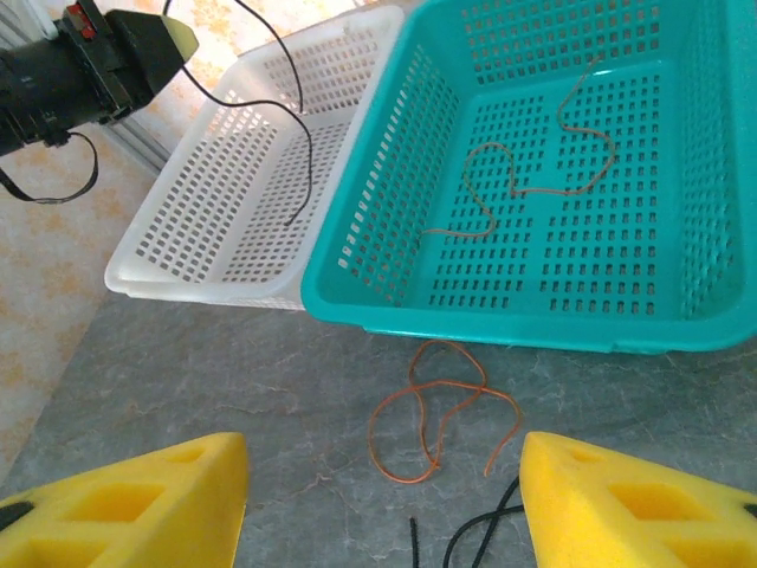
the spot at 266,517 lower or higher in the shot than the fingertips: lower
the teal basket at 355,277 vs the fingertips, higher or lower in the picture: higher
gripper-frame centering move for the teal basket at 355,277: 2 centimetres left, 8 centimetres down
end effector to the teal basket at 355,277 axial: 25 centimetres
